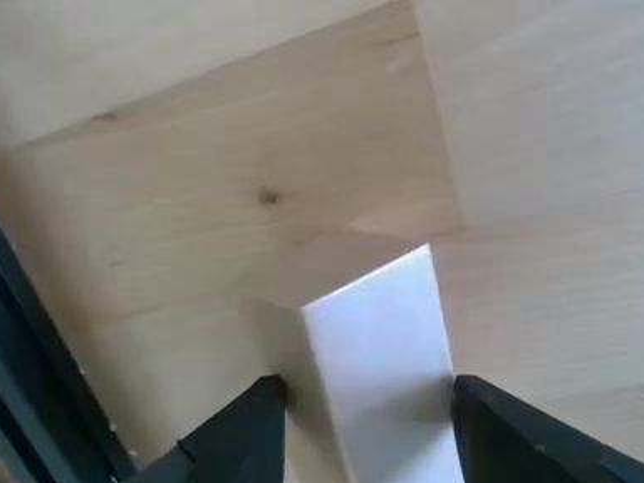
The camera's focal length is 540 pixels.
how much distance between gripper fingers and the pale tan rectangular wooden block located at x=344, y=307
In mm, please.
26
